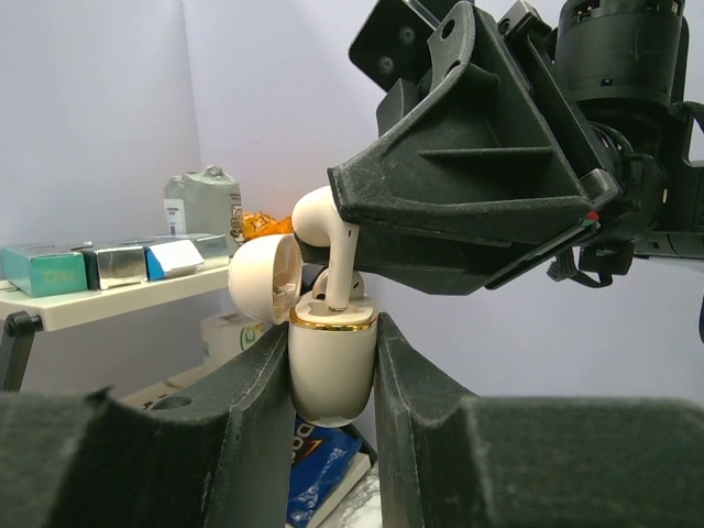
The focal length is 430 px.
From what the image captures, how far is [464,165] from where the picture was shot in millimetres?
127

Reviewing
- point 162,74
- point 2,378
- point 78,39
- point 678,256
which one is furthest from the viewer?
point 162,74

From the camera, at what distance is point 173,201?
0.63m

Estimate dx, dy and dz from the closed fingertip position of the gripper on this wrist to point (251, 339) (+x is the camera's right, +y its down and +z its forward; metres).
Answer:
(-0.162, 0.095, 0.550)

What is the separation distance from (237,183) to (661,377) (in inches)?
28.31

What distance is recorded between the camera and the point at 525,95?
14.6 centimetres

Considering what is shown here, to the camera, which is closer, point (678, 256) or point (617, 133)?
point (617, 133)

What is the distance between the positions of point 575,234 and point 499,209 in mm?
46

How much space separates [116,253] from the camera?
441 millimetres

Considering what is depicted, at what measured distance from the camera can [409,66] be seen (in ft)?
0.73

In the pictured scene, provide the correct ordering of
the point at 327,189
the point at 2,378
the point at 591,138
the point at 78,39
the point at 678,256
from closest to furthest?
the point at 327,189, the point at 591,138, the point at 678,256, the point at 2,378, the point at 78,39

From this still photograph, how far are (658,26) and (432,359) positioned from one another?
2.149 feet

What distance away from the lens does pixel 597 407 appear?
0.111 feet

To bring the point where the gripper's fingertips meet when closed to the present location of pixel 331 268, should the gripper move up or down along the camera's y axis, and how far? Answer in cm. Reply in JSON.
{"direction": "up", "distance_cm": 1.9}

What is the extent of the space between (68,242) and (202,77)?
1.405 feet

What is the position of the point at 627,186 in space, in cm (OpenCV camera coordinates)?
(12.5, -3.8, 19.6)

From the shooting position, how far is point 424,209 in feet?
0.35

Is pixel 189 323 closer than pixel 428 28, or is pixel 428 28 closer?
pixel 428 28

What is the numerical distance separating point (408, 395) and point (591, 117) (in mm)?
197

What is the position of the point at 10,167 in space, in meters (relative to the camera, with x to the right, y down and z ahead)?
(-0.449, -0.132, 0.556)

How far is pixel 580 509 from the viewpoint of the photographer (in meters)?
0.03

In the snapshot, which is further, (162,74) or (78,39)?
(162,74)

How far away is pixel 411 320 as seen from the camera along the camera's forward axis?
2.594 ft

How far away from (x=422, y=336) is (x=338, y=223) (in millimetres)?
708

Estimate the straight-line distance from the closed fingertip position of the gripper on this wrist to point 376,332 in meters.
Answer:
0.04

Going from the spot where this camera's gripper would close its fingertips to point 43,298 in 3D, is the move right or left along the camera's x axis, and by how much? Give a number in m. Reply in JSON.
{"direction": "left", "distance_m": 0.290}

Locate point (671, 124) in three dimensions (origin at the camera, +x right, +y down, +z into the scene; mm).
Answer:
(167, -76, 225)
